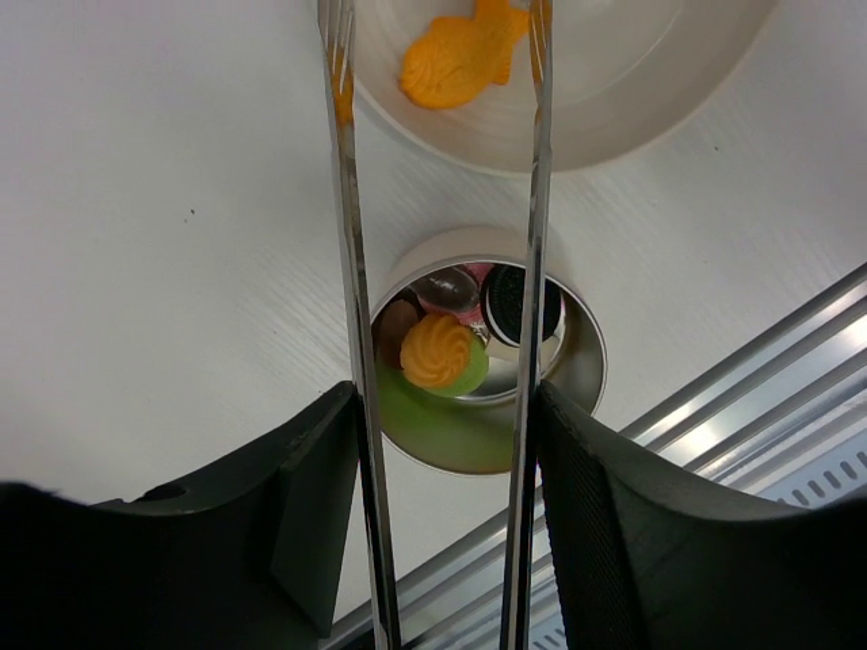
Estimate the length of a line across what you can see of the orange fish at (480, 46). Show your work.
Actual size ≈ 6.1 cm
Edge pixels: (401, 85), (527, 24)
Size in pixels = √((527 − 401)² + (85 − 24)²) = 140 px
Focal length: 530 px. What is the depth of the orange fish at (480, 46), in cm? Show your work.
Distance = focal length × actual size / size in pixels = 530 × 6.1 / 140 = 23.1 cm
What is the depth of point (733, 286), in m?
0.289
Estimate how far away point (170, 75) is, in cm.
25.6
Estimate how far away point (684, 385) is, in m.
0.316
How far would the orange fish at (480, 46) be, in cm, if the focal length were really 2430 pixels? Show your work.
Distance = focal length × actual size / size in pixels = 2430 × 6.1 / 140 = 105.9 cm
